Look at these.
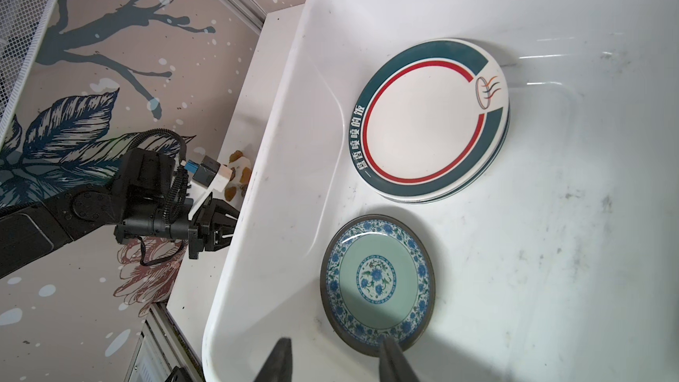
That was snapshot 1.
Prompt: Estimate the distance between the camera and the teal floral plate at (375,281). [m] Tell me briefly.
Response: Around 0.329 metres.

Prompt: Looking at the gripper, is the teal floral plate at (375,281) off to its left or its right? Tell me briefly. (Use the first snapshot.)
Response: Right, that's it.

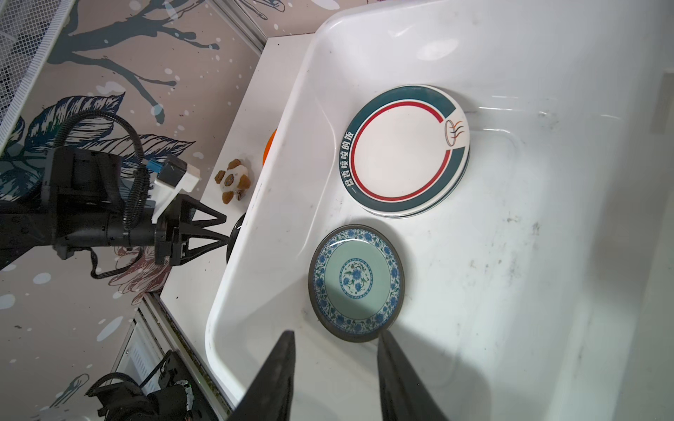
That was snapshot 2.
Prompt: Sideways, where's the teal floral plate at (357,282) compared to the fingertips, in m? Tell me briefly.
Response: About 0.035 metres right, I think.

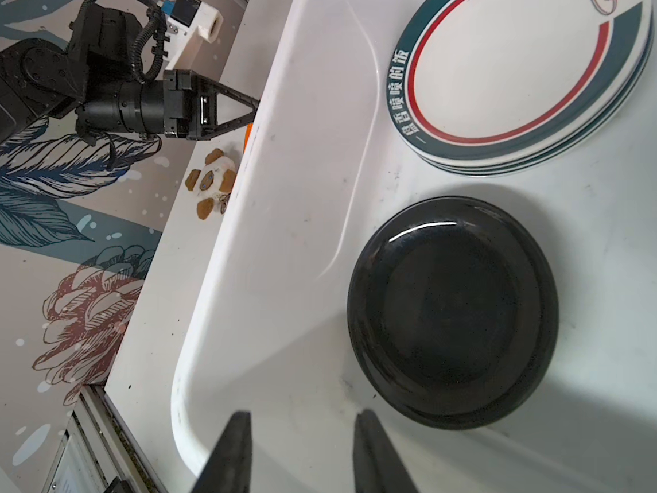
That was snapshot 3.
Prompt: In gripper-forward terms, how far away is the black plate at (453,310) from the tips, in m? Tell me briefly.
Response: Still 0.158 metres.

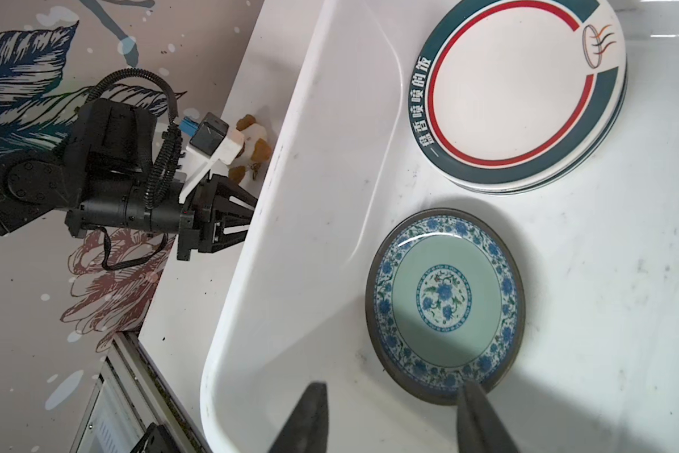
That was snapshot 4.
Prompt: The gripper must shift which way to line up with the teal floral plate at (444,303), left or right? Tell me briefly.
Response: right

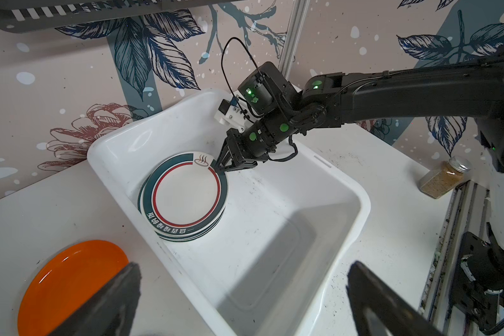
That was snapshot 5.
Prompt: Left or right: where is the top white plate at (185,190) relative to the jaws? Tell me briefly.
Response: Left!

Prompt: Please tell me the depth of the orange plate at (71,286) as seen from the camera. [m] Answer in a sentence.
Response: It's roughly 0.356 metres from the lens.

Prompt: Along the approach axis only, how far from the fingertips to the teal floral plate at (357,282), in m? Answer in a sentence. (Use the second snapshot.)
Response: That'd be 0.203 metres.

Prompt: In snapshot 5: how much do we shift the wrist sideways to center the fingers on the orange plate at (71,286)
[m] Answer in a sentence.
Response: It's 0.282 metres left.

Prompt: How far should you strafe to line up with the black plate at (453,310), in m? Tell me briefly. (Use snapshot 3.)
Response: Probably 0.114 metres right.

